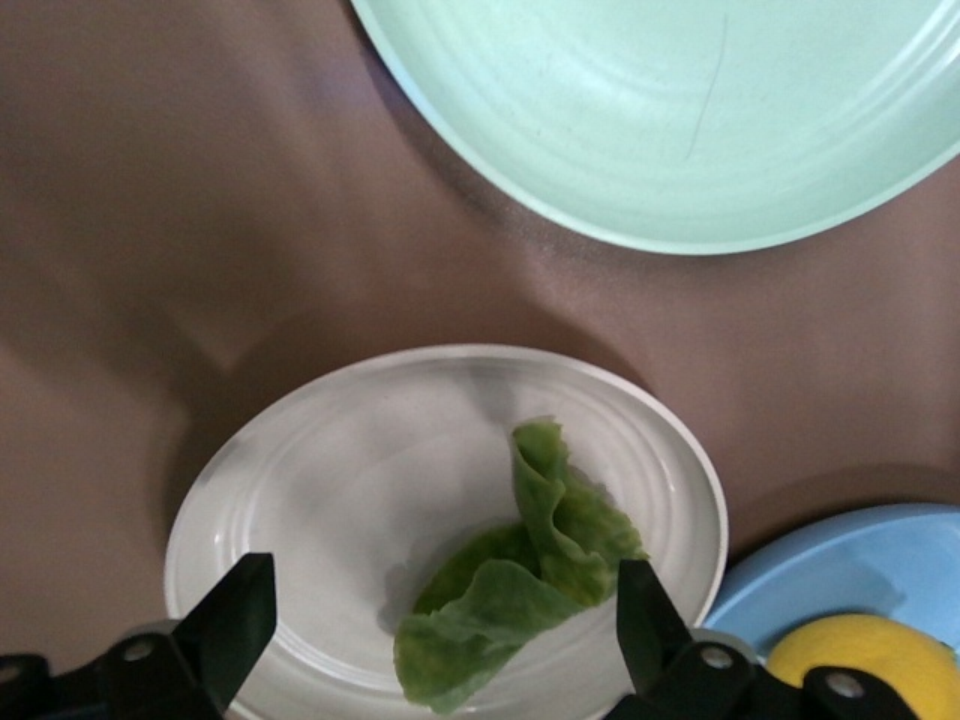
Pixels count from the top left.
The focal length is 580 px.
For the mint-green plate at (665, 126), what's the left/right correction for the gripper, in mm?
Roughly 62 millimetres to the right for the mint-green plate at (665, 126).

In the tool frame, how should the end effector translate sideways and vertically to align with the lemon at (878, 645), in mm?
The in-plane displacement from the gripper axis to the lemon at (878, 645) amounts to 180 millimetres to the right and 66 millimetres down.

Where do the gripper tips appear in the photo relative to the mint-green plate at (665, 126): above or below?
In the photo, the gripper tips are below the mint-green plate at (665, 126).

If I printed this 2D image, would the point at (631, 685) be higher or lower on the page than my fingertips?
The point at (631, 685) is lower in the 2D image.

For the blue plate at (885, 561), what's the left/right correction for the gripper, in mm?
Roughly 193 millimetres to the right for the blue plate at (885, 561).

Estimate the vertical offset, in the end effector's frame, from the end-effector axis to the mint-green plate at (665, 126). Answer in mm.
The up/down offset of the mint-green plate at (665, 126) from the tool axis, in the gripper's own frame, is 130 millimetres up.

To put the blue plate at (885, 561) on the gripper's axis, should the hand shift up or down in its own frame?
In the gripper's own frame, pointing straight at the blue plate at (885, 561) requires the gripper to move down.

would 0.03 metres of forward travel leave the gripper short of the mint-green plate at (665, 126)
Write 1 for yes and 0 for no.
0

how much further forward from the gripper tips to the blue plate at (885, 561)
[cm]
9.6 centimetres.

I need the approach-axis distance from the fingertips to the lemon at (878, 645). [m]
0.079 metres more.

